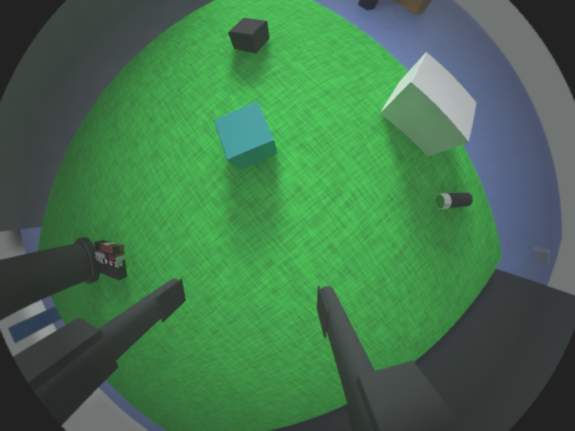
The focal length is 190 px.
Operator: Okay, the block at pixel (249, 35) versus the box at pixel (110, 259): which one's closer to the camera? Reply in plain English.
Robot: Of the box at pixel (110, 259) and the block at pixel (249, 35), the one nearer the lens is the block.
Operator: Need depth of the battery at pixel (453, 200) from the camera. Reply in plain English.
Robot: From the lens, the battery at pixel (453, 200) is about 18.9 cm away.
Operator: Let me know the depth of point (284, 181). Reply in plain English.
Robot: The z-distance from the camera to point (284, 181) is 21.2 cm.
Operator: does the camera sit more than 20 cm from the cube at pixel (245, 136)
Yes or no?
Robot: no
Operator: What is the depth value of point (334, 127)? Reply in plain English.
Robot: From where the picture was taken, point (334, 127) is about 20.9 cm away.
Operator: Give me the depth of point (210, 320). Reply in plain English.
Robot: Along the camera's viewing axis, point (210, 320) is 22.2 cm out.
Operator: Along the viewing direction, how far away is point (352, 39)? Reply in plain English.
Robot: The camera sees point (352, 39) at a depth of 20.0 cm.
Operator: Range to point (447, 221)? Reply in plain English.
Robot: The distance from the camera to point (447, 221) is 21.2 cm.
